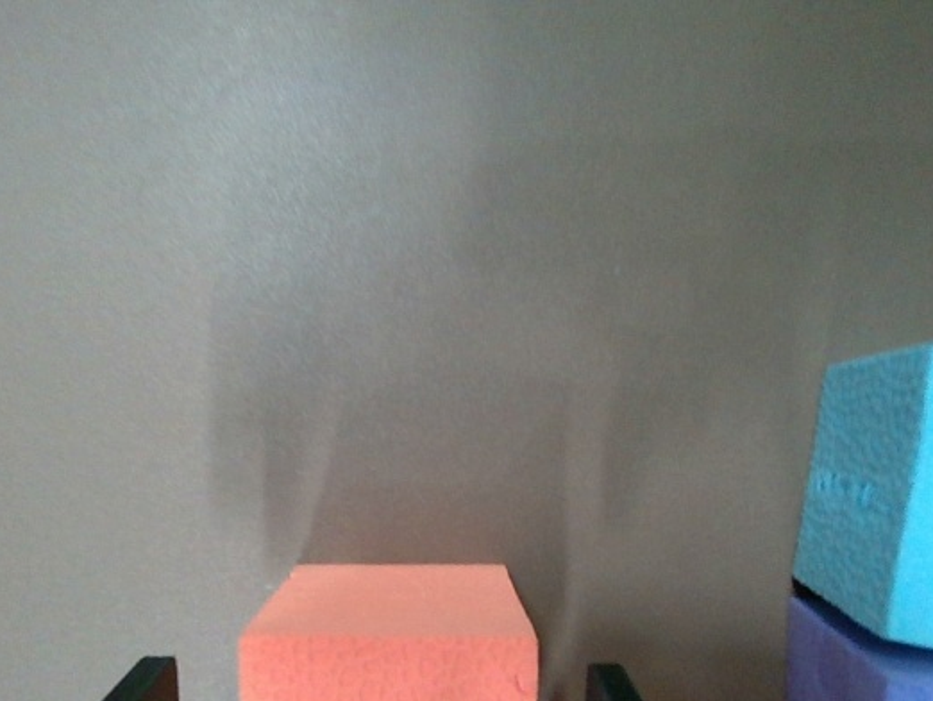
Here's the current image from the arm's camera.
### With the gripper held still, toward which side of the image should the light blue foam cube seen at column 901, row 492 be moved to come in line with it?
Left

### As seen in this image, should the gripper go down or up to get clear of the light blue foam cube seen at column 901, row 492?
Down

